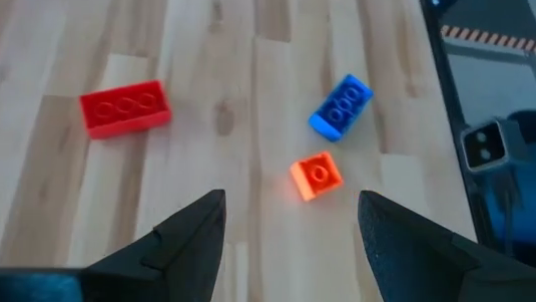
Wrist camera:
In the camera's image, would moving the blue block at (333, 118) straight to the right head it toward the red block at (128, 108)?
No
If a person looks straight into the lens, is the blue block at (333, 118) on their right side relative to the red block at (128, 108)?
No
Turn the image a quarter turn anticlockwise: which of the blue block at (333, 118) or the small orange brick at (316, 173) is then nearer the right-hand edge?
The small orange brick
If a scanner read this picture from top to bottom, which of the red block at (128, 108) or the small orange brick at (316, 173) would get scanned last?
The small orange brick
